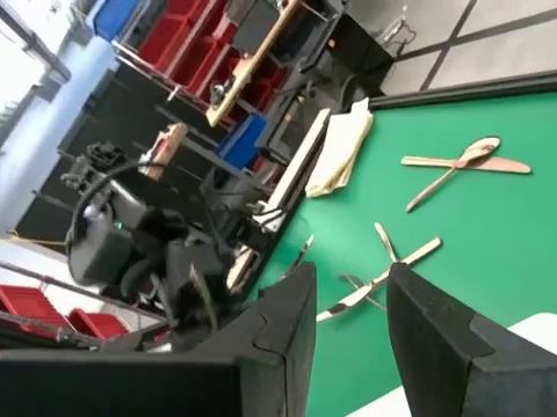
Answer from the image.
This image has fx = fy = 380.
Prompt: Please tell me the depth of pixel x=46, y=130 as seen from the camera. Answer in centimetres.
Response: 410

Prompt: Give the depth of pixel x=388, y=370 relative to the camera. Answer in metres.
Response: 0.44

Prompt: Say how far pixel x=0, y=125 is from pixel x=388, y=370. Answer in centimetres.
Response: 468

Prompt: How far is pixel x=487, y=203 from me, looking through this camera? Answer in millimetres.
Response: 434

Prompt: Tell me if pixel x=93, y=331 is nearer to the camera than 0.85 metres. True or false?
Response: False.

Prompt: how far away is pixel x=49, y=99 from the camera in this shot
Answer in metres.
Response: 4.06

